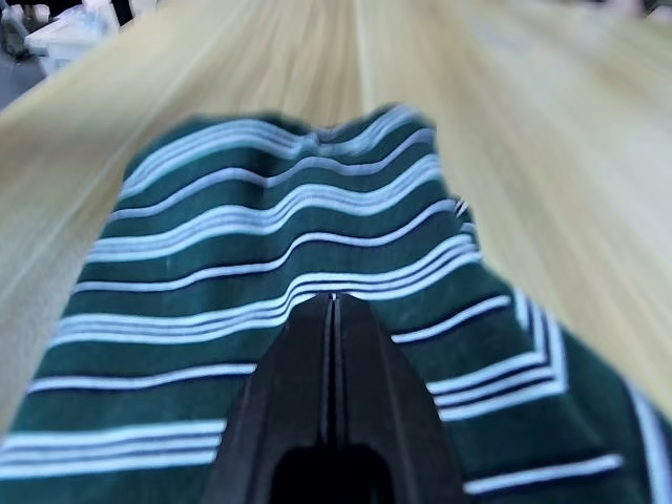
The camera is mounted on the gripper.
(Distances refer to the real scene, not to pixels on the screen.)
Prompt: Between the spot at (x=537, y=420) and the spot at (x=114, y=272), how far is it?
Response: It comes to 14.9 centimeters.

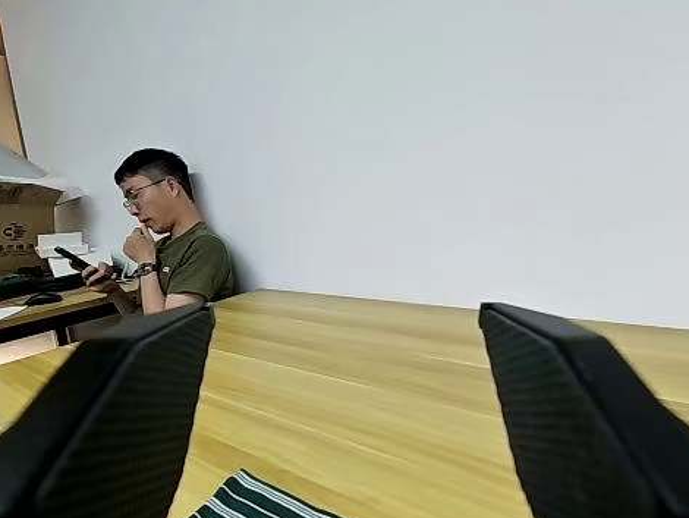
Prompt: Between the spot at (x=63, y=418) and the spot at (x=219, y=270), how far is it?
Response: It comes to 116.3 centimeters.

